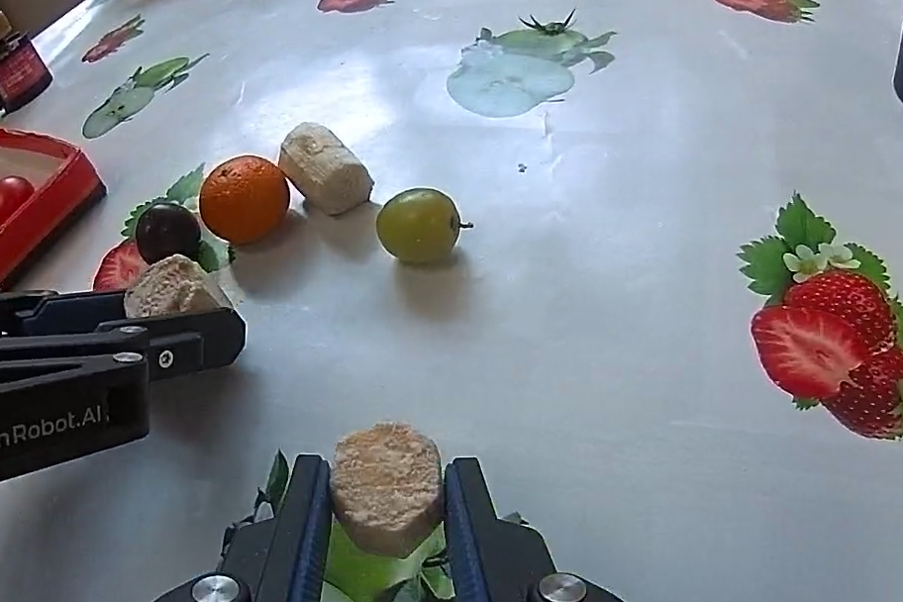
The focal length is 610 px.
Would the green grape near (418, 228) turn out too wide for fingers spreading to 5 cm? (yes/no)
No

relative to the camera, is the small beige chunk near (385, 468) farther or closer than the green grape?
Closer

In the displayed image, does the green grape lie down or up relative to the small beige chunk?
Up

